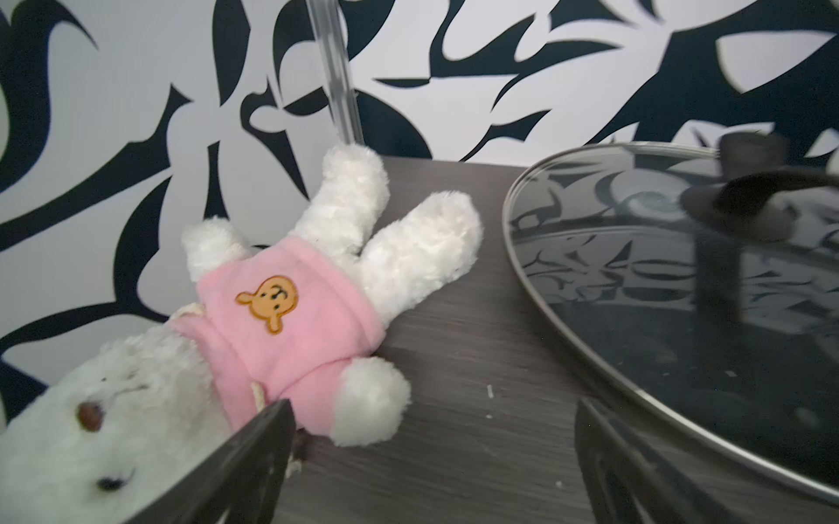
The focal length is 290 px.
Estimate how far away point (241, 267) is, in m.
0.20
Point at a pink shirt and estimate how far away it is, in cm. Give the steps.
Pixel: (289, 319)
Edge pixels: (238, 261), (332, 414)
Size in pixels = √((332 − 238)² + (414 − 261)²) = 180 px
Real size ≈ 11.9 cm
Distance = focal length × real size ÷ size in pixels = 290 × 11.9 ÷ 180 = 19.2 cm
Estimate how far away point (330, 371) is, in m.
0.17
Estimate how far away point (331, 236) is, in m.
0.23
